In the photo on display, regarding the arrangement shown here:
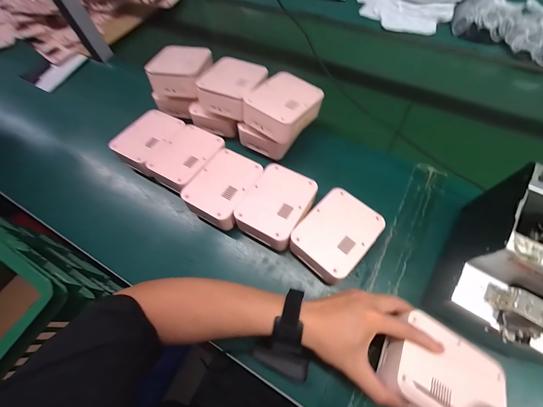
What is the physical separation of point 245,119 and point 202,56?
19.7cm

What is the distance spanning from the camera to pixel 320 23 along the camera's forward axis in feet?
2.41

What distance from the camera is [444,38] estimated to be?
2.131ft

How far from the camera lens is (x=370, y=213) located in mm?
383

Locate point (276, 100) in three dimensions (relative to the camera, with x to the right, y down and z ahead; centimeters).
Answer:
(0.9, -17.5, 41.5)

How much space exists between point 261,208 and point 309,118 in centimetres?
19.0

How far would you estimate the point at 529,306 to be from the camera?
0.26 meters

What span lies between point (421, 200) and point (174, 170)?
441 millimetres

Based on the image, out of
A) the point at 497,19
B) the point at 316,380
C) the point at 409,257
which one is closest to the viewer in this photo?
the point at 316,380

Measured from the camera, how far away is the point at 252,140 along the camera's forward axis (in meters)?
0.47

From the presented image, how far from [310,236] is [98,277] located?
555 mm

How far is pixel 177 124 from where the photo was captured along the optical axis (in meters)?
0.49

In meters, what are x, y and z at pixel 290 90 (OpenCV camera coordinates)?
(0.034, -0.201, 0.434)

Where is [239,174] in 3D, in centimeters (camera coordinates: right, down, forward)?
(-5.7, -5.0, 42.9)

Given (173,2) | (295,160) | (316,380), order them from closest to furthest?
(316,380), (295,160), (173,2)

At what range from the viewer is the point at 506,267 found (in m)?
0.30

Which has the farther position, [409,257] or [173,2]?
[173,2]

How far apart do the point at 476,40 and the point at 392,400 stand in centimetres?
81.2

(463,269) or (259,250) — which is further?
(259,250)

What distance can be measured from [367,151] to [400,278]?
25.6cm

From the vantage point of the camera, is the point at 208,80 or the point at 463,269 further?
the point at 208,80

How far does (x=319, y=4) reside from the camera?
76.6 centimetres

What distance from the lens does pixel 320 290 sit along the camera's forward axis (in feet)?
1.27
